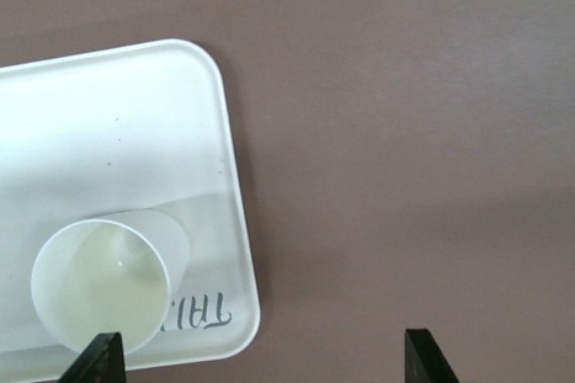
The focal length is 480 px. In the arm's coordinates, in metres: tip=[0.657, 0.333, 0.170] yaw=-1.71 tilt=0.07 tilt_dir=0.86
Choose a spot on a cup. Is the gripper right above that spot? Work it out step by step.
Cup: at (108, 274)
Going straight down, the gripper lands at: (292, 231)
Offset right in the image ≈ -0.130 m
Offset up in the image ≈ -0.029 m
Image right, in the arm's axes = (cos(yaw), sin(yaw)) = (cos(-1.71), sin(-1.71)) = (-0.139, -0.990)
Image up, in the arm's axes = (-sin(yaw), cos(yaw)) = (0.990, -0.139)
Move = offset right × image right + offset up × image up = -0.130 × (-0.139, -0.990) + (-0.029) × (0.990, -0.139) = (-0.011, 0.133) m
Goal = tip + move = (0.657, 0.333) + (-0.011, 0.133) = (0.646, 0.466) m
Distance to move = √((-0.011)² + 0.133²) = 0.133 m
Lined up (within 0.02 m)? 0.133 ≥ 0.02, so no
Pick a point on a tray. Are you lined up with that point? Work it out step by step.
Tray: at (56, 142)
Going straight down, the gripper lands at: (292, 231)
Offset right in the image ≈ -0.164 m
Offset up in the image ≈ 0.064 m
Image right, in the arm's axes = (cos(yaw), sin(yaw)) = (cos(-1.71), sin(-1.71)) = (-0.139, -0.990)
Image up, in the arm's axes = (-sin(yaw), cos(yaw)) = (0.990, -0.139)
Move = offset right × image right + offset up × image up = -0.164 × (-0.139, -0.990) + 0.064 × (0.990, -0.139) = (0.086, 0.153) m
Goal = tip + move = (0.657, 0.333) + (0.086, 0.153) = (0.743, 0.486) m
Distance to move = √(0.086² + 0.153²) = 0.176 m
Lined up (within 0.02 m)? 0.176 ≥ 0.02, so no
